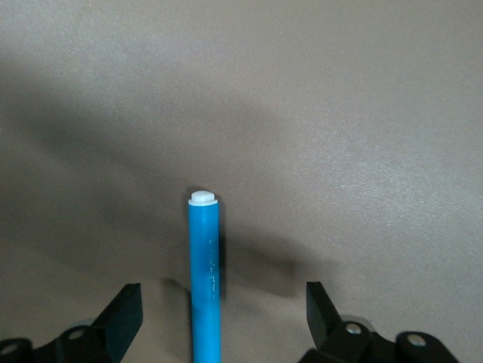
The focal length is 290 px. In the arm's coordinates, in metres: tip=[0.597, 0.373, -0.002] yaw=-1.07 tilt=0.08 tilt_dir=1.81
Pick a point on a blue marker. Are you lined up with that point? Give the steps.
Blue marker: at (205, 273)
Spot straight below the gripper: (224, 289)
Gap right in the picture ≈ -0.006 m
Gap up in the picture ≈ 0.018 m
Picture right, in the arm's axes = (cos(yaw), sin(yaw)) = (cos(-1.07), sin(-1.07)) = (0.480, -0.877)
Picture up, in the arm's axes = (-sin(yaw), cos(yaw)) = (0.877, 0.480)
Move = gap right * picture right + gap up * picture up = -0.006 * (0.480, -0.877) + 0.018 * (0.877, 0.480) = (0.013, 0.014) m
Target = tip + move = (0.597, 0.373) + (0.013, 0.014) = (0.610, 0.387) m
Distance to move = sqrt(0.013^2 + 0.014^2) = 0.019 m
Lined up (within 0.02 m)? 0.019 < 0.02, so yes
